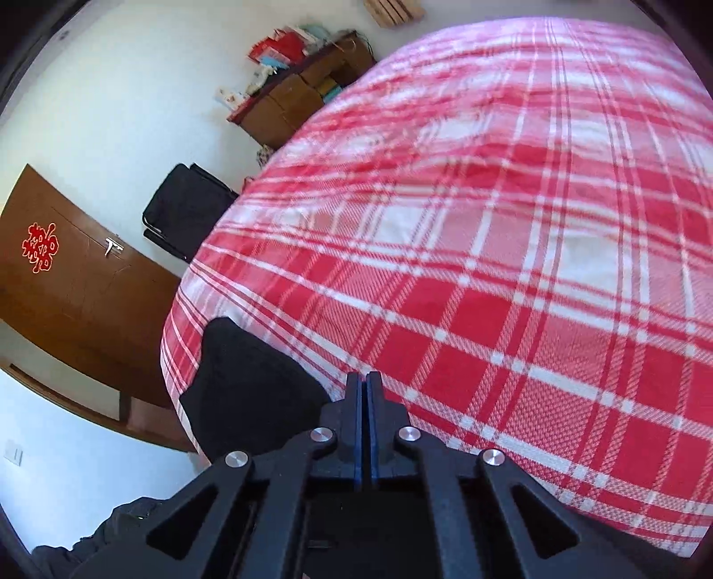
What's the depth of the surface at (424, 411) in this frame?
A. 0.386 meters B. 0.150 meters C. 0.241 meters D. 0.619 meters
B
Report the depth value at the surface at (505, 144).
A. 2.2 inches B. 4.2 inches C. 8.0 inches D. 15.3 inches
C
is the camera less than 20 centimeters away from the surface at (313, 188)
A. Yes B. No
B
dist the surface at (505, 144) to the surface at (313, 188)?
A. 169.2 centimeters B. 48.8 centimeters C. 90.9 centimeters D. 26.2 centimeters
D
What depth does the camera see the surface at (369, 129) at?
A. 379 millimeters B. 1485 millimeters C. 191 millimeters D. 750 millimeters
A
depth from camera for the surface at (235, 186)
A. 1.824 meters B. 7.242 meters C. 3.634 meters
A
